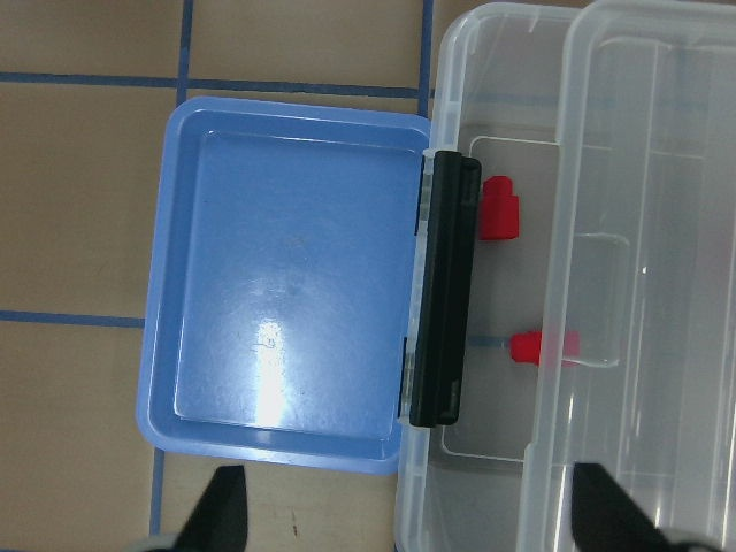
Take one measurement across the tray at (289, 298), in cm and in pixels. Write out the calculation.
True size ≈ 33.4 cm
Edges: (264, 460), (297, 105)
Size in pixels = √((297 − 264)² + (460 − 105)²) = 357 px
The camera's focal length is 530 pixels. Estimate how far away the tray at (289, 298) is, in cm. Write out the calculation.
Depth = focal length × true size / size in pixels = 530 × 33.4 / 357 = 49.6 cm
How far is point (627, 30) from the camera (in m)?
0.354
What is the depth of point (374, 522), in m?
0.515
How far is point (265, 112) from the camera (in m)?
0.503
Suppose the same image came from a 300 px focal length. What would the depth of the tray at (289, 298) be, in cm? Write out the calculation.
Depth = focal length × true size / size in pixels = 300 × 33.4 / 357 = 28.1 cm
